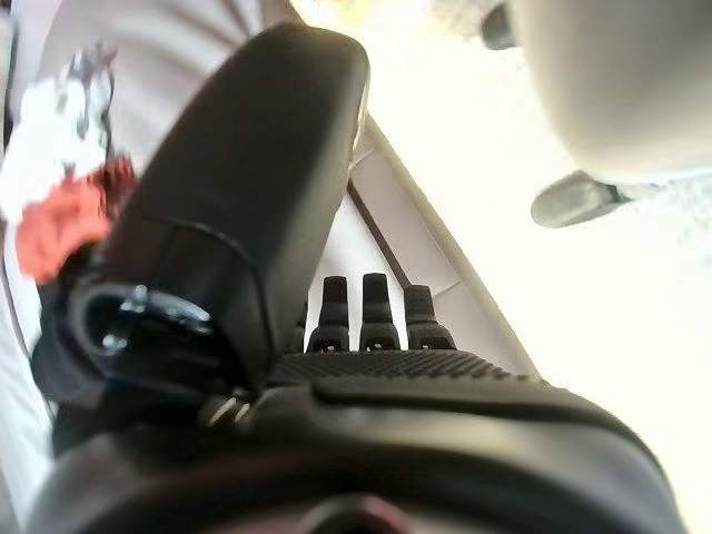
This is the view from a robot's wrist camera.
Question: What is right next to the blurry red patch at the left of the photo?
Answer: a blurry white patch

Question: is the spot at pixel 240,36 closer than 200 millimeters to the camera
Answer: no

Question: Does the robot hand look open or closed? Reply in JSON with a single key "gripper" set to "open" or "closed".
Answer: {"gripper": "open"}

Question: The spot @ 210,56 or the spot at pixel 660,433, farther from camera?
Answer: spot at pixel 660,433

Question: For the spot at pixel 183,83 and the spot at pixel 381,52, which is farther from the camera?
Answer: spot at pixel 381,52

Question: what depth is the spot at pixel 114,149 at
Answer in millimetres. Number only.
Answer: 455

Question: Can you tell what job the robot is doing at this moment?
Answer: not clear; no task is evident

